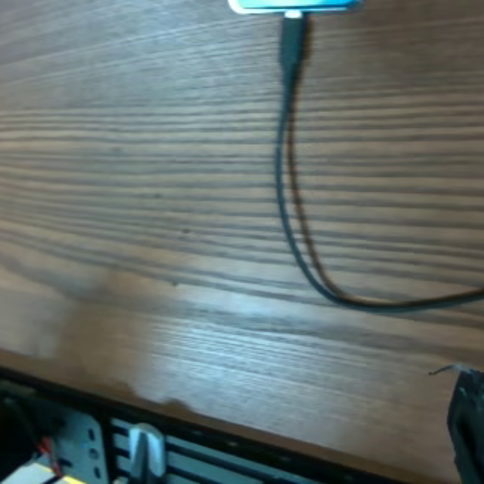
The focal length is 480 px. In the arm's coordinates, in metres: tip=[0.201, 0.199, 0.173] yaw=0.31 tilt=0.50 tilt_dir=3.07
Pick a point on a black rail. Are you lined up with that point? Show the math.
Black rail: pixel (195, 435)
Going straight down, the gripper lands at: (379, 206)
Gap right in the image ≈ -0.109 m
Gap up in the image ≈ -0.175 m
Image right, in the arm's axes = (cos(yaw), sin(yaw)) = (cos(0.31), sin(0.31)) = (0.952, 0.305)
Image up, in the arm's axes = (-sin(yaw), cos(yaw)) = (-0.305, 0.952)
Move = gap right × image right + gap up × image up = -0.109 × (0.952, 0.305) + (-0.175) × (-0.305, 0.952) = (-0.050, -0.200) m
New position = tip + move = (0.201, 0.199) + (-0.050, -0.200) = (0.151, -0.001) m
Length of the move = √((-0.050)² + (-0.200)²) = 0.206 m
Lined up (within 0.02 m)? 0.206 ≥ 0.02, so no
